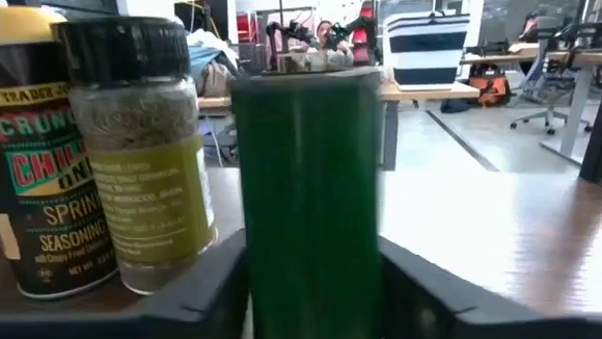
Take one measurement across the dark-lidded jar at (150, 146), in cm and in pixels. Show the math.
True size ≈ 4.1 cm
Edge pixels: (90, 162), (198, 135)
Apparent size = √((198 - 90)² + (162 - 135)²) = 111 px
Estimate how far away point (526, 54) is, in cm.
380.1
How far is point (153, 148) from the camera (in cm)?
12.2
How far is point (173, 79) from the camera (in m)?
0.12
